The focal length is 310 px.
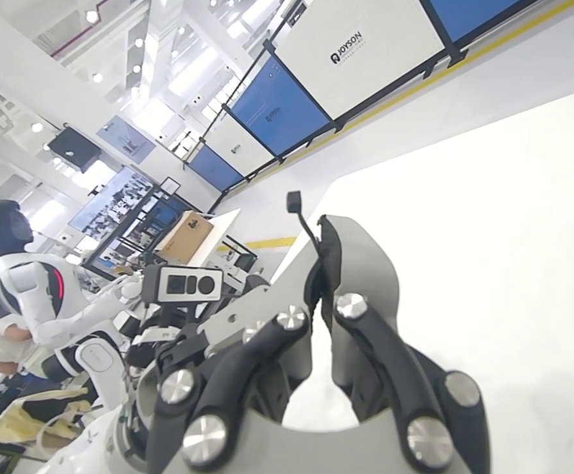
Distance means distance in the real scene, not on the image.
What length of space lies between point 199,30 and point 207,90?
84.0cm

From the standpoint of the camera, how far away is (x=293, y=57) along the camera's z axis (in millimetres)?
2707

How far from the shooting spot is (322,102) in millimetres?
2897

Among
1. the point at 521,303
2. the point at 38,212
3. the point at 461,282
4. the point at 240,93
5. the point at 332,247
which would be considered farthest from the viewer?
the point at 38,212

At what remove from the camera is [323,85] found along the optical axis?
8.990ft

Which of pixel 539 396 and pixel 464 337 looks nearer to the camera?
pixel 539 396

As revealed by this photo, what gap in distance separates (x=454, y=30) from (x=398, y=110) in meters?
0.591

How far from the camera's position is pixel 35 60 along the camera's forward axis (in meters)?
4.452

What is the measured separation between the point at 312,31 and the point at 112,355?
105.90 inches

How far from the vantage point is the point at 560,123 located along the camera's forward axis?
31.7cm

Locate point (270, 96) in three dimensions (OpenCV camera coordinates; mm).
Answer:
(-111, -1524, 3230)

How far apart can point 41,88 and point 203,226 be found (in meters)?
4.372

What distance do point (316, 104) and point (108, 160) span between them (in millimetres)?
3579

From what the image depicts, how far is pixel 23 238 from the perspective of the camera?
1.650 meters

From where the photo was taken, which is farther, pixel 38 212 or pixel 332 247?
pixel 38 212

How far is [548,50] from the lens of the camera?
129.2 centimetres

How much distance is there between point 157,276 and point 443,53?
100.22 inches

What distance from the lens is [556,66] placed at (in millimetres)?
1192

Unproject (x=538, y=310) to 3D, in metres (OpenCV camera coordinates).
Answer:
(0.223, 0.065, 0.223)

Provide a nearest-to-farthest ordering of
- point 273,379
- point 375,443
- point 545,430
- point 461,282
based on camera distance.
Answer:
point 375,443 → point 273,379 → point 545,430 → point 461,282

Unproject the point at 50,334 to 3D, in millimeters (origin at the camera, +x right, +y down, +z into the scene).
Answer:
(-985, 420, 1385)

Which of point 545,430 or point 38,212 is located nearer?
point 545,430

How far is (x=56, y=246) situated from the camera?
15.840 feet
